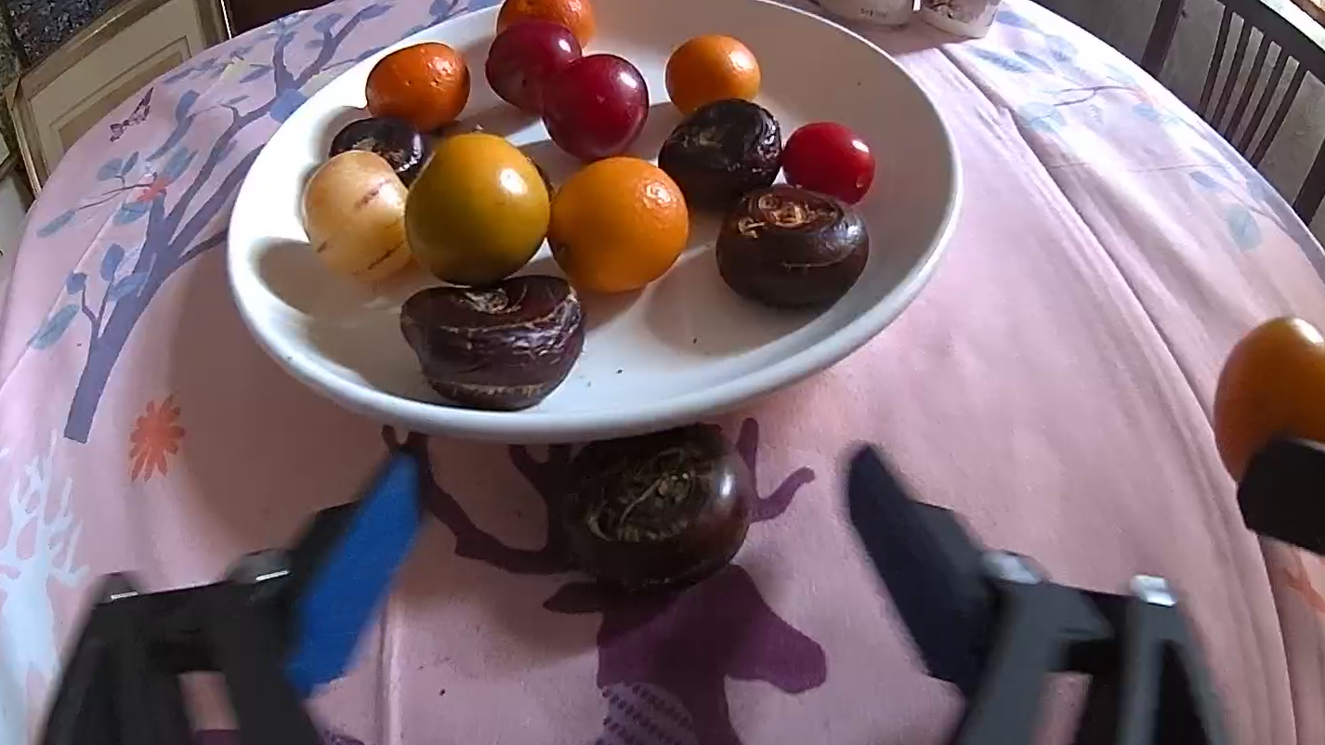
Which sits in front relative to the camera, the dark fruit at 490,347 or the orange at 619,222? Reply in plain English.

It's the dark fruit.

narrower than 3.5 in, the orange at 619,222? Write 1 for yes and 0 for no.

1

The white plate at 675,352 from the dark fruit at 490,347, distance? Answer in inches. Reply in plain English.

I get 2 in.

